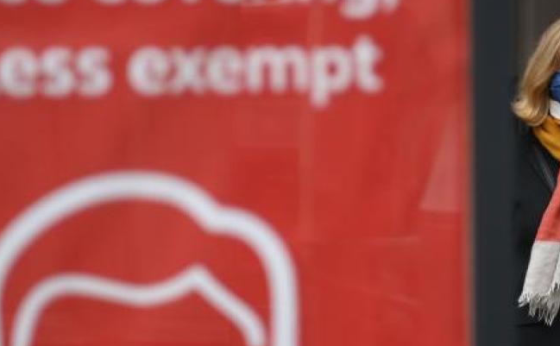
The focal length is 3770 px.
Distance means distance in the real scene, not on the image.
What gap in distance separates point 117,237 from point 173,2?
281 mm

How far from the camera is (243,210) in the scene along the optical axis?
4.43 m

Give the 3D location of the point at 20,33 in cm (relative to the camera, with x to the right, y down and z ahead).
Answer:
(-30, -16, 433)

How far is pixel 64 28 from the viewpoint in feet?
14.2

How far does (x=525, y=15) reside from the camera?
28.4 m

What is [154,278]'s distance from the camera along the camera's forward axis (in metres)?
4.40

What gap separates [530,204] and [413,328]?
17.3 ft

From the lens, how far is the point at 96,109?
171 inches

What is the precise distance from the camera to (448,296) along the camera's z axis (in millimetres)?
4560

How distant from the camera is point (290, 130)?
14.6ft

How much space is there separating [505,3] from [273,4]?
302 mm

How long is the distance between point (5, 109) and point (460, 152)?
1.91 feet

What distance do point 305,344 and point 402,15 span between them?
41cm

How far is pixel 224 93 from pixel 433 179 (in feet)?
0.99

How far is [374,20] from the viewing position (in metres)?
4.50

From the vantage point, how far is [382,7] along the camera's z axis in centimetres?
451

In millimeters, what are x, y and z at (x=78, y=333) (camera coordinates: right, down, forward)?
(-234, 186, 4379)

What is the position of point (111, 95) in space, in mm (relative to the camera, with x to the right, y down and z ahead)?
(-195, -90, 4361)
